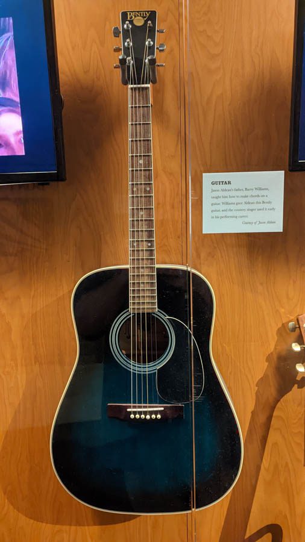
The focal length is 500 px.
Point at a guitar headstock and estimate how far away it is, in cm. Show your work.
Position in the image: (138, 47)
Edge pixels: (138, 10), (138, 84)
Span in pixels = 84 − 10 = 74 px
Physical span ≈ 14.6 cm
Distance from the camera = focal length × physical span ÷ span in pixels = 500 × 14.6 ÷ 74 = 98.6 cm
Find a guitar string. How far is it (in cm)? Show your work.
Position in the image: (135, 230)
Edge pixels: (129, 29), (138, 408)
Span in pixels = √((138 − 129)² + (408 − 29)²) = 379 px
Physical span ≈ 75.6 cm
Distance from the camera = focal length × physical span ÷ span in pixels = 500 × 75.6 ÷ 379 = 99.7 cm
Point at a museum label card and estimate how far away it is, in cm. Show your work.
Position in the image: (243, 202)
Edge pixels: (202, 206), (283, 198)
Span in pixels = √((283 − 202)² + (206 − 198)²) = 81 px
Physical span ≈ 17.2 cm
Distance from the camera = focal length × physical span ÷ span in pixels = 500 × 17.2 ÷ 81 = 106.2 cm
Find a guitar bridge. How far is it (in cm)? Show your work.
Position in the image: (144, 412)
Edge pixels: (106, 411), (182, 412)
Span in pixels = √((182 − 106)² + (412 − 411)²) = 76 px
Physical span ≈ 15.9 cm
Distance from the camera = focal length × physical span ÷ span in pixels = 500 × 15.9 ÷ 76 = 104.6 cm
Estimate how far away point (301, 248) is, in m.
1.095
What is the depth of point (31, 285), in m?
1.113
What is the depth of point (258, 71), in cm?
103.5
